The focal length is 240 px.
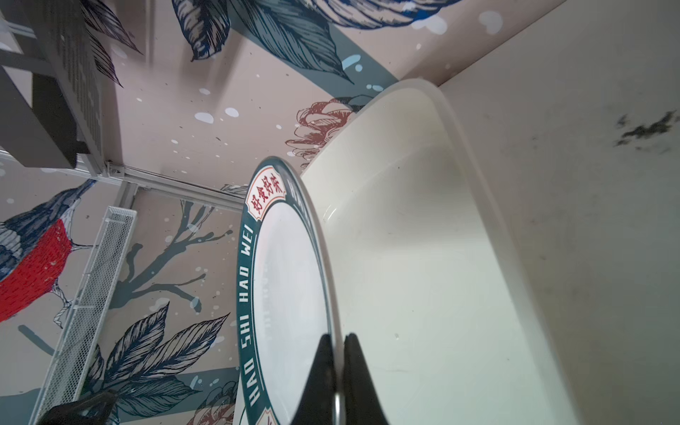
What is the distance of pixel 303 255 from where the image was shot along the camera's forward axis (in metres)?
0.143

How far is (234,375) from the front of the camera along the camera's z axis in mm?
706

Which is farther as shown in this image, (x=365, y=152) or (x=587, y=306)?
(x=365, y=152)

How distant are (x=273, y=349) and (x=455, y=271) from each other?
0.181 metres

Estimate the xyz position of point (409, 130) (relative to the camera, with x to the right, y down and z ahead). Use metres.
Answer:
(0.084, -0.087, 0.282)

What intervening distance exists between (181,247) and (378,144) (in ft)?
2.157

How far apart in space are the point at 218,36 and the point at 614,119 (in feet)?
1.317

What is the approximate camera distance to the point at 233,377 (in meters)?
0.705

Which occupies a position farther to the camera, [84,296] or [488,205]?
[84,296]

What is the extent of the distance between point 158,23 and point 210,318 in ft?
2.211

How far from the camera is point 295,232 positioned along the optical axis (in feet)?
0.486

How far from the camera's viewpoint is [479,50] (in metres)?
0.277

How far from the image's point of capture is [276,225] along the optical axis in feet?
0.563

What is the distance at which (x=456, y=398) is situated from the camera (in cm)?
21.6

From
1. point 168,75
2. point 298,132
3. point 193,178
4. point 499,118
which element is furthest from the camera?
point 193,178

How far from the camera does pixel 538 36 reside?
23.1cm

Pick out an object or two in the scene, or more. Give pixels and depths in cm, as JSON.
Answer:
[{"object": "green-lettered plate", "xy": [287, 294], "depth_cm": 16.5}]

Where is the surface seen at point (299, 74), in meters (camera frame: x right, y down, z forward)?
(-0.056, -0.180, 0.341)
